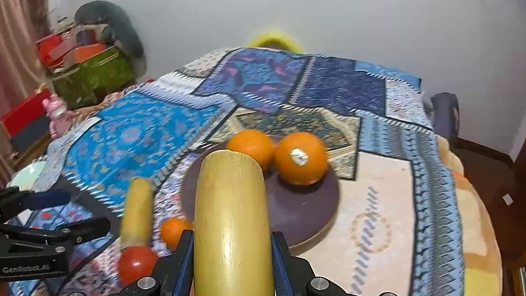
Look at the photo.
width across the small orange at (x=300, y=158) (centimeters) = 6.3
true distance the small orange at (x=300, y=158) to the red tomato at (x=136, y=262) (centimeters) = 19.9
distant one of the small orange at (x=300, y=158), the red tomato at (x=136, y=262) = small orange
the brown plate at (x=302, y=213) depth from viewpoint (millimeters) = 260
